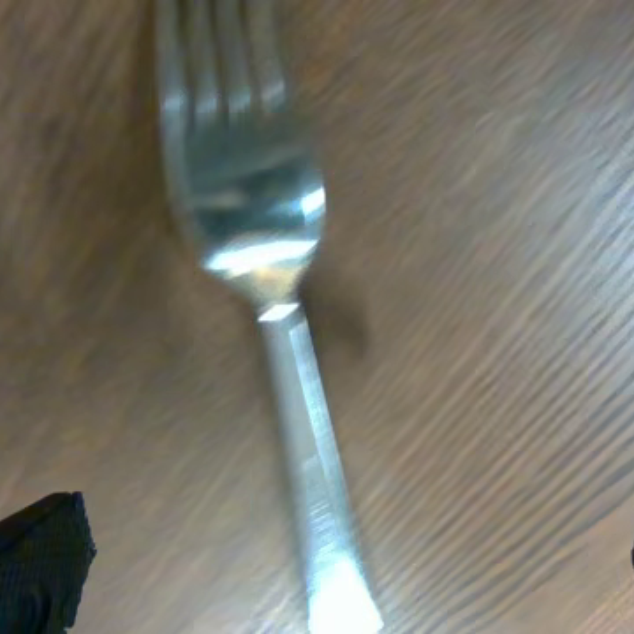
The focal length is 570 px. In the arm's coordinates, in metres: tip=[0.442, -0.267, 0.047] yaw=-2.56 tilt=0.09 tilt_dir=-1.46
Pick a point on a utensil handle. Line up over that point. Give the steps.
Utensil handle: at (340, 604)
Going straight down, the gripper lands at: (350, 380)
Offset right in the picture ≈ -0.003 m
Offset up in the picture ≈ -0.077 m
Picture right, in the arm's axes = (cos(yaw), sin(yaw)) = (cos(-2.56), sin(-2.56)) = (-0.836, -0.549)
Picture up, in the arm's axes = (-sin(yaw), cos(yaw)) = (0.549, -0.836)
Move = offset right · picture right + offset up · picture up = -0.003 · (-0.836, -0.549) + (-0.077) · (0.549, -0.836) = (-0.040, 0.066) m
Target = tip + move = (0.442, -0.267) + (-0.040, 0.066) = (0.402, -0.201) m
Length of the move = √((-0.040)² + 0.066²) = 0.077 m
Lined up before the move (within 0.02 m)? 0.077 ≥ 0.02, so no
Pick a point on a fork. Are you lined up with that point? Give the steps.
Fork: at (240, 161)
Going straight down, the gripper lands at: (350, 380)
Offset right in the picture ≈ -0.023 m
Offset up in the picture ≈ 0.054 m
Picture right, in the arm's axes = (cos(yaw), sin(yaw)) = (cos(-2.56), sin(-2.56)) = (-0.836, -0.549)
Picture up, in the arm's axes = (-sin(yaw), cos(yaw)) = (0.549, -0.836)
Move = offset right · picture right + offset up · picture up = -0.023 · (-0.836, -0.549) + 0.054 · (0.549, -0.836) = (0.049, -0.033) m
Target = tip + move = (0.442, -0.267) + (0.049, -0.033) = (0.491, -0.300) m
Length of the move = √(0.049² + (-0.033)²) = 0.059 m
Lined up (within 0.02 m)? 0.059 ≥ 0.02, so no
